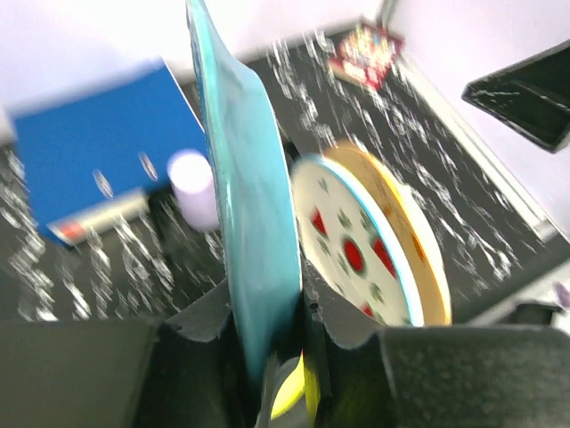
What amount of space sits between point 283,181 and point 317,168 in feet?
0.65

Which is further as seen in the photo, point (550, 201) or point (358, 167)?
point (550, 201)

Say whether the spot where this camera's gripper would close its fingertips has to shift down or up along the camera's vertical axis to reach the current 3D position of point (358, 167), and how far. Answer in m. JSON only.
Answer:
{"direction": "up", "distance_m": 0.059}

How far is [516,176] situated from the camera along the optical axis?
758 mm

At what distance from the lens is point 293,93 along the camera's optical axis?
790mm

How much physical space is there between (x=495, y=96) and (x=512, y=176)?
0.62 metres

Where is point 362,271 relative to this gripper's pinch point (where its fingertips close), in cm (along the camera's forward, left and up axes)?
(16.5, -7.0, -3.0)

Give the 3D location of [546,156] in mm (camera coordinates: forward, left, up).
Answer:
(690, -523, 122)

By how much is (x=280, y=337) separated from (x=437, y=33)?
90.2 cm

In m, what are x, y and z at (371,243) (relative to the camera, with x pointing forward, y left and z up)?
(0.279, -0.069, -0.021)

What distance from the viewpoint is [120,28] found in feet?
2.07

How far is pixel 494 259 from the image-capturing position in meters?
0.65

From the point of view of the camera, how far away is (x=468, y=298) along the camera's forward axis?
620 mm

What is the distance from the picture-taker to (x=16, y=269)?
1.962 feet

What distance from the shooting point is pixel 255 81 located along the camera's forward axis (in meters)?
0.11

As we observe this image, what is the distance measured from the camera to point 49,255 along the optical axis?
24.06 inches

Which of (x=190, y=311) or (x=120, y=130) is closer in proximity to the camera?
(x=190, y=311)

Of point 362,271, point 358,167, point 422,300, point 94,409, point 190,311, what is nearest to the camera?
point 94,409

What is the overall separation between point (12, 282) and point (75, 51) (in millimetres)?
424

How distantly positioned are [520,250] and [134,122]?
2.549 feet

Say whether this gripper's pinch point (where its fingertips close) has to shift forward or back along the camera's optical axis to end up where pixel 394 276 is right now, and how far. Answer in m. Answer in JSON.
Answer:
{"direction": "forward", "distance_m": 0.107}

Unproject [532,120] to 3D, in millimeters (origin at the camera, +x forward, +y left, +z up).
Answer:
(220, -158, 62)

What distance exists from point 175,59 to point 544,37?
713 mm

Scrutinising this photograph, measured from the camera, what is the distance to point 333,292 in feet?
0.32

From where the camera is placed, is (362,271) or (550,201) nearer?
(362,271)

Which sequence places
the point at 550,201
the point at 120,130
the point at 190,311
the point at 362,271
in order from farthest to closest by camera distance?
the point at 550,201
the point at 120,130
the point at 362,271
the point at 190,311

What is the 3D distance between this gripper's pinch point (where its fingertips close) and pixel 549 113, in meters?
0.19
